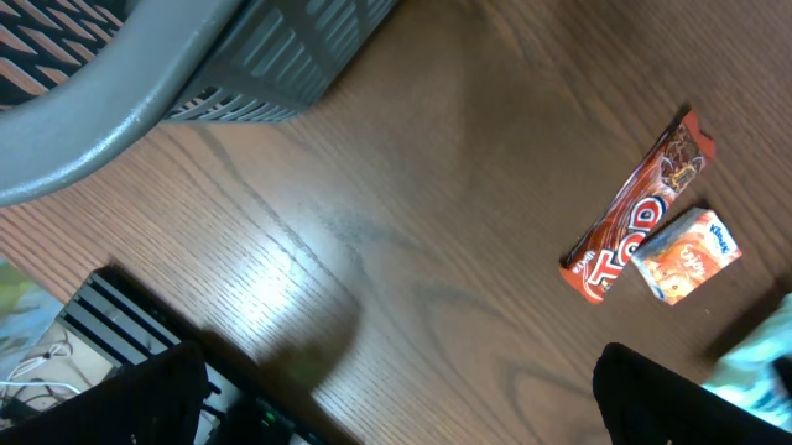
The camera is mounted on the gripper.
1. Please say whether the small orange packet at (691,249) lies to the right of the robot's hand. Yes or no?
Yes.
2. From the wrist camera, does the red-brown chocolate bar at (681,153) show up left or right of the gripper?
Right.
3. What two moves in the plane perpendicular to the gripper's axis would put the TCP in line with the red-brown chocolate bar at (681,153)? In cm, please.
23.8 cm right, then 2.3 cm down.
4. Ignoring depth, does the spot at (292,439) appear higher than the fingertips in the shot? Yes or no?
No.
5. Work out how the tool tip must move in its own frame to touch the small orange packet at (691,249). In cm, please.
24.4 cm right, then 9.4 cm down, then 22.0 cm forward.
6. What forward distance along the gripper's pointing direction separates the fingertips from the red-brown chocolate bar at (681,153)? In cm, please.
25.8 cm.
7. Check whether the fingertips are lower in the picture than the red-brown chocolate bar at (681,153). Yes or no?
Yes.
